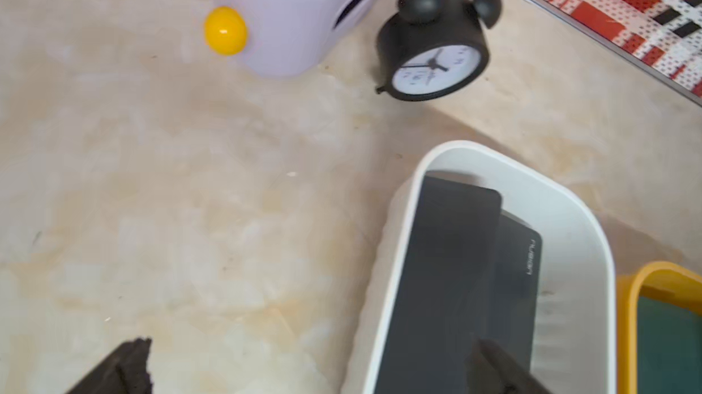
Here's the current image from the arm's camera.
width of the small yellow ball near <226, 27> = 28 millimetres
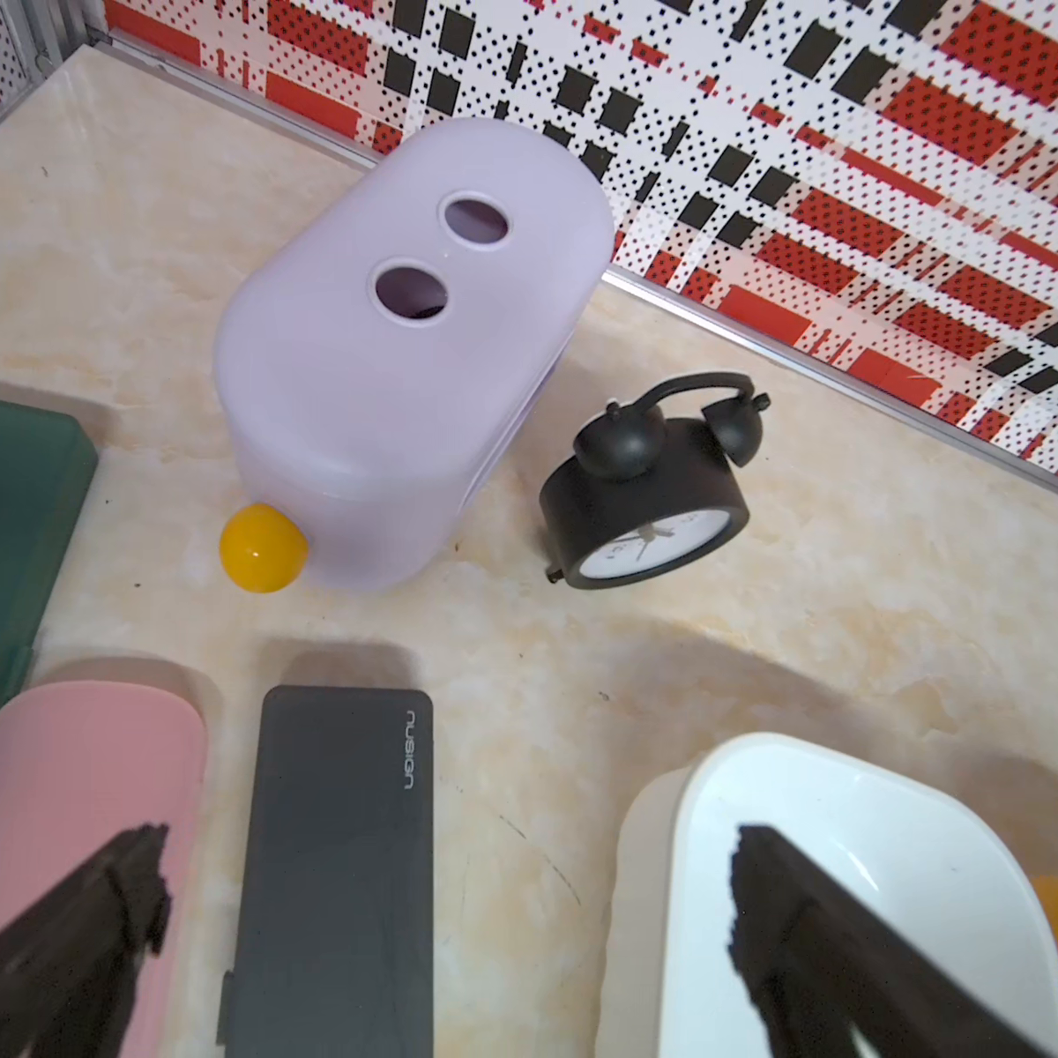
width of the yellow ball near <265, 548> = 30 millimetres
